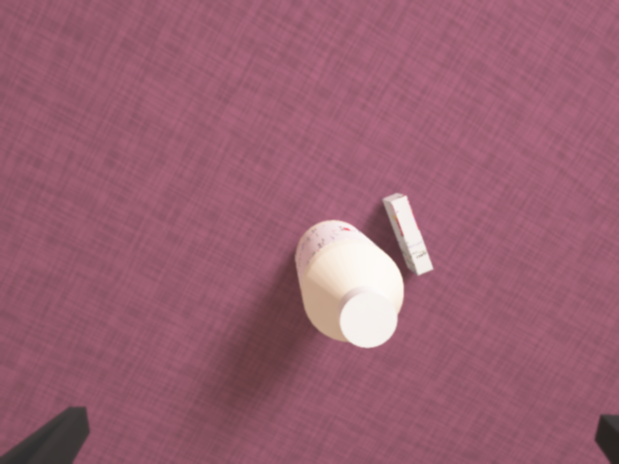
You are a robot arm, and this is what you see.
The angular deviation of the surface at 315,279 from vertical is 31°.
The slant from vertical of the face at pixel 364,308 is 90°.
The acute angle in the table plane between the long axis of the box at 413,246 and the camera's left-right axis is 68°.
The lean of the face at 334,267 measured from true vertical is 31°.
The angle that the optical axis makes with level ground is 80°.
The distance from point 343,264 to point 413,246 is 4.6 inches.
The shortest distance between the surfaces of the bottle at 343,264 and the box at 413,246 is 1.0 inches.
